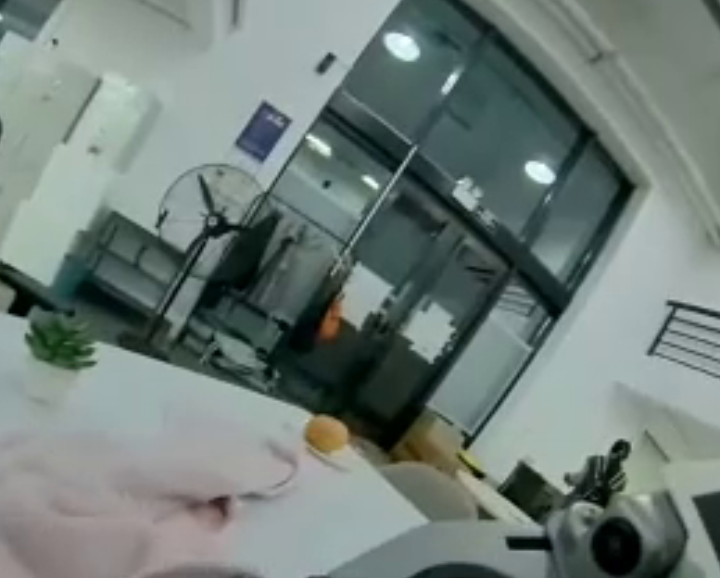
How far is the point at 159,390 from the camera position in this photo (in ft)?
1.757

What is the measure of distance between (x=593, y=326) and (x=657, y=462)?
2.157 metres

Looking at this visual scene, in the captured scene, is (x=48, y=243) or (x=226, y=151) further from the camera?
(x=226, y=151)

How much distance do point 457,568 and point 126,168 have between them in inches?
142.13

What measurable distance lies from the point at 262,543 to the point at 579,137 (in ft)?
18.439

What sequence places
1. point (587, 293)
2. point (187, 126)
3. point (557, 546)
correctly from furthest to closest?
point (587, 293) > point (187, 126) > point (557, 546)

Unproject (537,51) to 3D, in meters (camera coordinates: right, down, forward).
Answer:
(1.891, -2.509, 4.229)

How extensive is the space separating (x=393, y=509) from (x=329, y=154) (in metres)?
3.556

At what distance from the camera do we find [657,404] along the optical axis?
15.121ft

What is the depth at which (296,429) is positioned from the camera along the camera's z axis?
751 millimetres

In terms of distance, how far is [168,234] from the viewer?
3.114 meters

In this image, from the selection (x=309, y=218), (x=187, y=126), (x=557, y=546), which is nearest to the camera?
(x=557, y=546)

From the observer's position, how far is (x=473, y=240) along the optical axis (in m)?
4.443

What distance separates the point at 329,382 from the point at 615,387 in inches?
145.28

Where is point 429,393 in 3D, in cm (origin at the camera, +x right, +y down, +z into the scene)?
(76.1, 108.9, 440.4)

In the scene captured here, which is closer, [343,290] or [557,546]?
[557,546]

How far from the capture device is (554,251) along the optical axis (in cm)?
488.4

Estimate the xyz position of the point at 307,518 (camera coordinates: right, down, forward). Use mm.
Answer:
(-59, 283, 464)

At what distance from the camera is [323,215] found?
12.662ft

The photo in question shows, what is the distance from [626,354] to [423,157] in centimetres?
348.6

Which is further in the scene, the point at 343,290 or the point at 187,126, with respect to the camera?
the point at 343,290

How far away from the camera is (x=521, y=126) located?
454.3 centimetres

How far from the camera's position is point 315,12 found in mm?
3481
